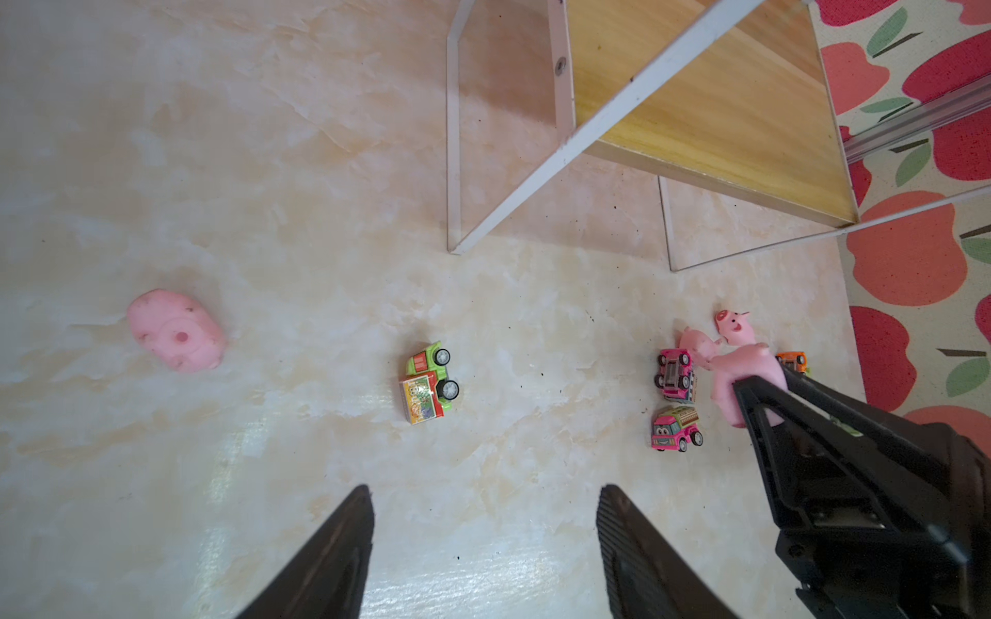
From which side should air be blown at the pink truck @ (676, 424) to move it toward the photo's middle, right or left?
right
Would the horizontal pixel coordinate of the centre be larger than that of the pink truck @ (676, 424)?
no
